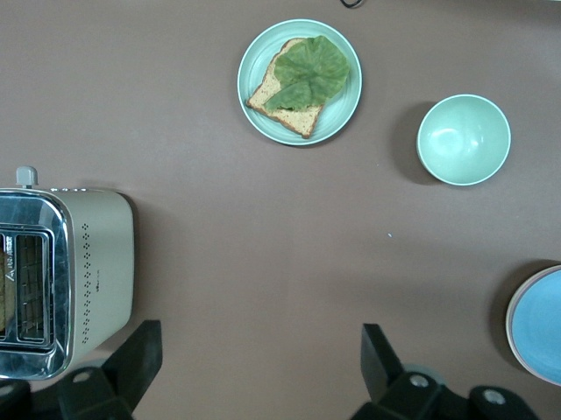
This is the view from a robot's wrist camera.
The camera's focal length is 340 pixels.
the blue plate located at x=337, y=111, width about 19.9 cm
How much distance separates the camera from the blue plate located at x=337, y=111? about 55.2 cm
